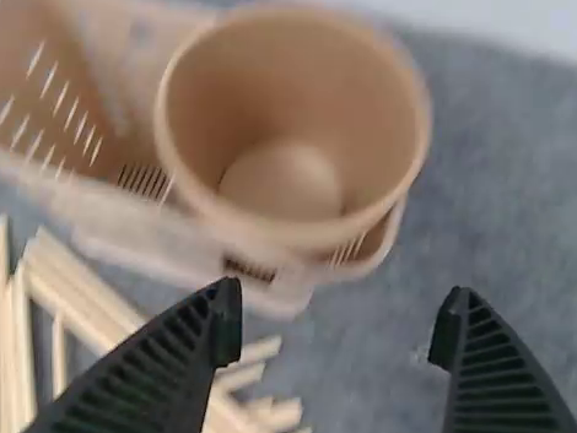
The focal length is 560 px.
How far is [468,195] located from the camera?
34.8cm

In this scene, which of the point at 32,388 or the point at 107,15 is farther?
the point at 32,388

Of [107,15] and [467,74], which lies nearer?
[107,15]

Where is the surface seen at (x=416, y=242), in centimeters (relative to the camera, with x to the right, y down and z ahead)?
(7.7, 1.5, 33.8)

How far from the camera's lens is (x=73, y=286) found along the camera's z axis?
31.2 centimetres

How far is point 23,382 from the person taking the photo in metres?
0.295

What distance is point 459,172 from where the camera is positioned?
13.81 inches

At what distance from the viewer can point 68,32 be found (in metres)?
0.211

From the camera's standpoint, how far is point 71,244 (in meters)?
0.319

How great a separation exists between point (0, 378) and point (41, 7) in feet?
0.666

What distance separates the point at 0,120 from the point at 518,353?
0.179m

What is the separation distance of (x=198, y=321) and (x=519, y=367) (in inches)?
2.44

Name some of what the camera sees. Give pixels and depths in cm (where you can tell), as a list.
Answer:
- cups (295, 144)
- basket (30, 95): 20.7 cm

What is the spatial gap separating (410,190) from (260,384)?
14.5 cm

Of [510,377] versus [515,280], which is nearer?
[510,377]

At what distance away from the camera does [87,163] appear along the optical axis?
0.272 metres

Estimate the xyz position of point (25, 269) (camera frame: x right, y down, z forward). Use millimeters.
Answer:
(-148, 30, 311)

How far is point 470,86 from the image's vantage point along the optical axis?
365mm
